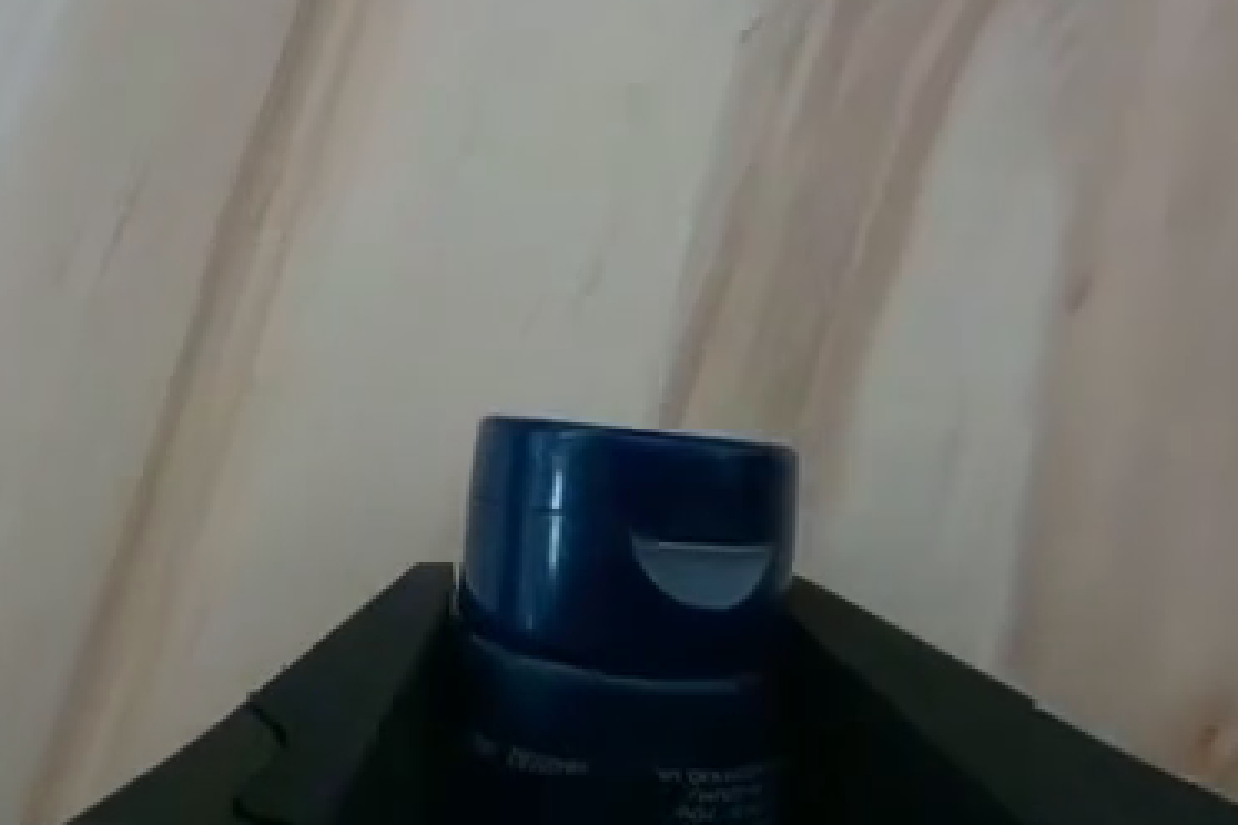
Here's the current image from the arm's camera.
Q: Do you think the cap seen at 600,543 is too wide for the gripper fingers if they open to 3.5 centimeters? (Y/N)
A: N
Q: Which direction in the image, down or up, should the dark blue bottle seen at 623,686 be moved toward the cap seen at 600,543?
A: Up
